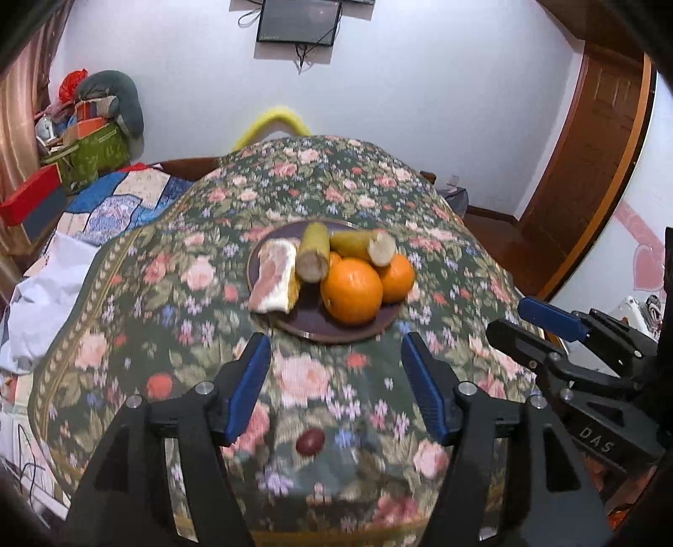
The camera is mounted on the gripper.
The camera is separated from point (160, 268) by 0.277 m.
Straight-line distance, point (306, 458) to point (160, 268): 0.278 m.
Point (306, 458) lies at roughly 0.166 m from the camera.
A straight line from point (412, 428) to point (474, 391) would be 0.163 m long.
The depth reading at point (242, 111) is 1.191 m.
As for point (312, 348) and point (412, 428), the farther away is point (312, 348).
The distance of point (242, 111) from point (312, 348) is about 1.453 m.
